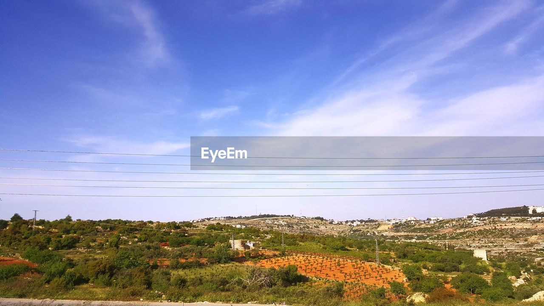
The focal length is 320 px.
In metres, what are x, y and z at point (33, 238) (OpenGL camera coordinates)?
(-39.03, -14.00, -51.91)

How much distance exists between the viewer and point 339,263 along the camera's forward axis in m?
42.3

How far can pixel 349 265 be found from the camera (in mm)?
41875

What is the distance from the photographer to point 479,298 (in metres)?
24.9

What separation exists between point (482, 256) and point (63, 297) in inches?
2027

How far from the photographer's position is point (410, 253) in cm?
5216

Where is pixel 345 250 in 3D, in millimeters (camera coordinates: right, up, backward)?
(13462, -17988, -58281)

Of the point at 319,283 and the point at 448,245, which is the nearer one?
the point at 319,283

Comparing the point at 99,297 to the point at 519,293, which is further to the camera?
the point at 519,293

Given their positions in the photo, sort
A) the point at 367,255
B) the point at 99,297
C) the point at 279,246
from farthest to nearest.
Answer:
the point at 279,246, the point at 367,255, the point at 99,297

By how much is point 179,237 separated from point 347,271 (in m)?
34.4

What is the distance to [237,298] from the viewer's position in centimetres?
1895

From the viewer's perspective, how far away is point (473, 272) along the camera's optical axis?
1529 inches

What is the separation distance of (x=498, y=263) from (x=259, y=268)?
36501 mm

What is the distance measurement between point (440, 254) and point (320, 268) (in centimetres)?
2276

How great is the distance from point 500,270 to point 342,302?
31.4m

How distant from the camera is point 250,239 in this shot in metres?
67.8

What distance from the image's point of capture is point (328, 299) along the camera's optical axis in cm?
1889

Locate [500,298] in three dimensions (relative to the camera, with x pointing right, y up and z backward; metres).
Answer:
(17.23, -11.01, -23.94)

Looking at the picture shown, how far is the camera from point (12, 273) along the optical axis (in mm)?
24250

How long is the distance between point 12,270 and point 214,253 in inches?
834

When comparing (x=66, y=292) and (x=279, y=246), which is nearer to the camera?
(x=66, y=292)

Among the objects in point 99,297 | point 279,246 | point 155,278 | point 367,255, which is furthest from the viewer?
point 279,246
